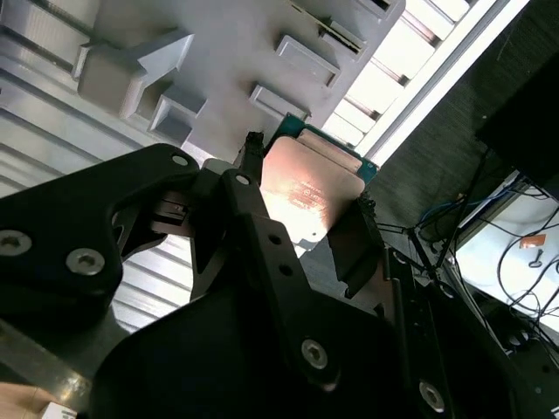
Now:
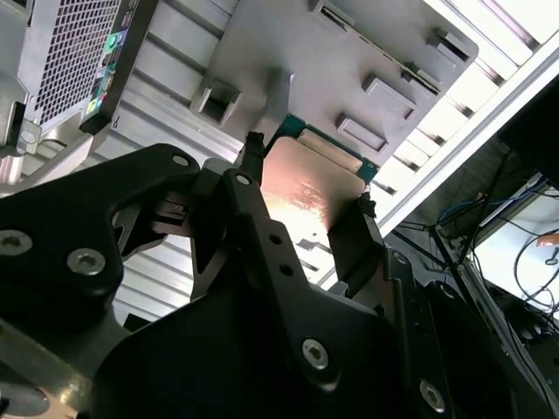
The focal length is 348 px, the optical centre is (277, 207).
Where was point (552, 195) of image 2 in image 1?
[532, 194]
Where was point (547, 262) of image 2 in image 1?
[530, 264]
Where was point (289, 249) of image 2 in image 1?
on the gripper
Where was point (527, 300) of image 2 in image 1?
[513, 305]
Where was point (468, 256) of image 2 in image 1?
[449, 259]
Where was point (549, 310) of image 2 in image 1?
[536, 314]
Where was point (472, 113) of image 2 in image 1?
[408, 80]
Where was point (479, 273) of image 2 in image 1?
[459, 277]
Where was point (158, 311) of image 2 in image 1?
hidden
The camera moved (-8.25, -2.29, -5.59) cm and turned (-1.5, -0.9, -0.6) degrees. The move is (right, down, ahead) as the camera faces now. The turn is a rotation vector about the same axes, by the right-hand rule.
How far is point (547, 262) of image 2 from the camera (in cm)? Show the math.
Same point in image 1: (530, 264)
Lens distortion: small
With the camera's turn undone = (530, 264) rotated by (1.5, 0.9, 0.6) degrees = (537, 258)
Disparity in x = 537 - 547 = -10 px
Pixels from centre = 537 - 277 = 260 px
Depth = (focal length * move right - pixels from centre * move ahead) / disparity = (348 * (-8.25) - 260 * (-5.59)) / (-10) = (-2871 - (-1453.4)) / (-10) = -1417.6 / (-10) = 141.8 cm
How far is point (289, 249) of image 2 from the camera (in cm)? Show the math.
Same point in image 1: it moves with the camera, so can't triangulate
Depth ~ 8.6 cm
